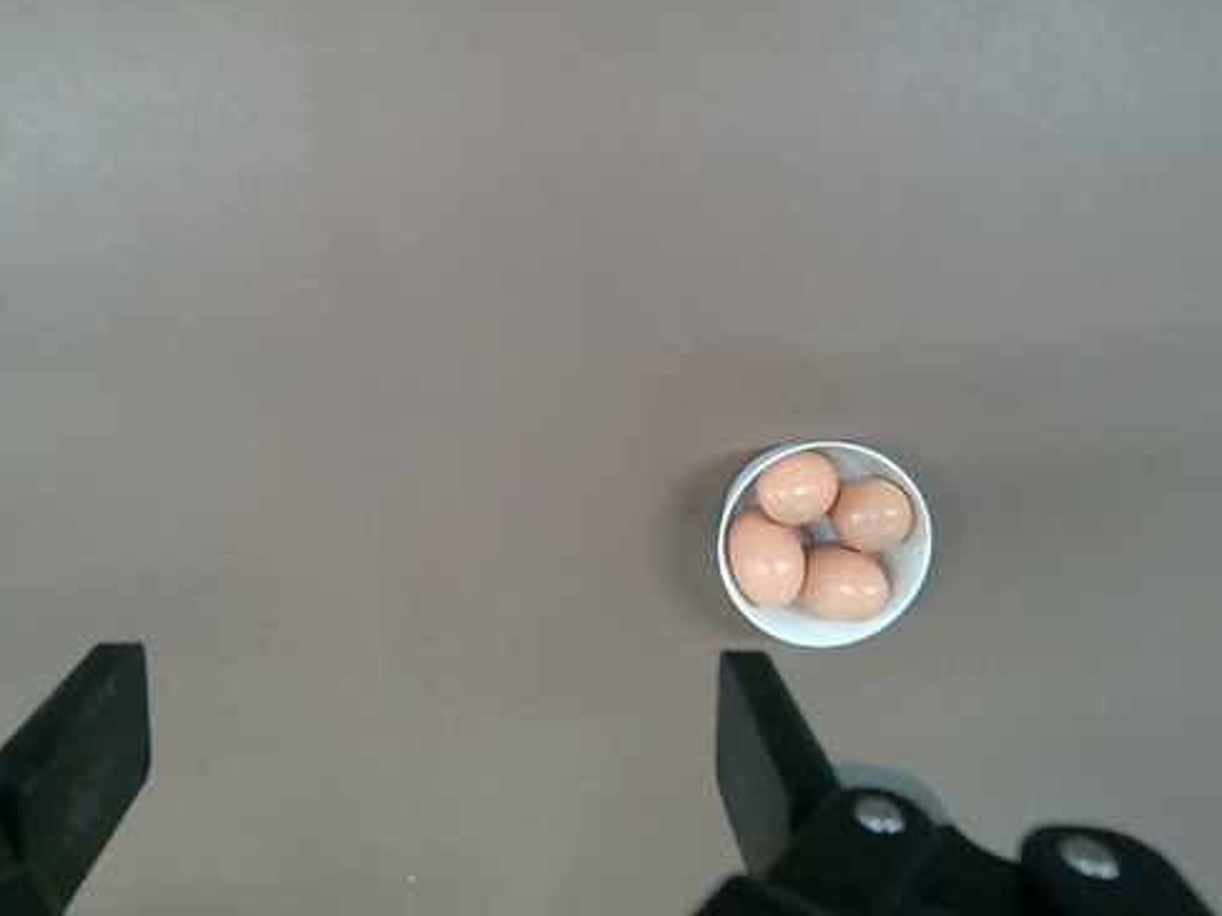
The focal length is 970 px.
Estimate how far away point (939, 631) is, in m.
0.586
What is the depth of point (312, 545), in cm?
59.0
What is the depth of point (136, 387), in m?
0.580
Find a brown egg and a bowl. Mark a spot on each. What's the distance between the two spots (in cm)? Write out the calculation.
Brown egg: pixel (846, 588), depth ≈ 53.3 cm
Bowl: pixel (904, 563), depth ≈ 54.3 cm
Difference in the image plane ≈ 3.8 cm
Depth difference = 54.3 - 53.3 = 1.0 cm
Distance = sqrt(difference in the image plane^2 + depth difference^2) = sqrt(3.8^2 + 1.0^2) = 3.9 cm
